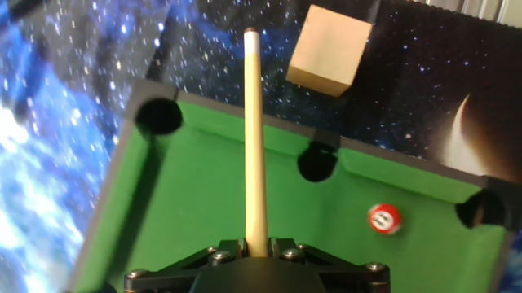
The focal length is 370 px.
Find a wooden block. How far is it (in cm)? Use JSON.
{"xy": [329, 49], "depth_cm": 32.4}
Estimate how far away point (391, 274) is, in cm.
31.9
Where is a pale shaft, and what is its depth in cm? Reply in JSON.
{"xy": [254, 129], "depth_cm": 18.6}
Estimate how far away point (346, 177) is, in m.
0.32
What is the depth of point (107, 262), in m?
0.31
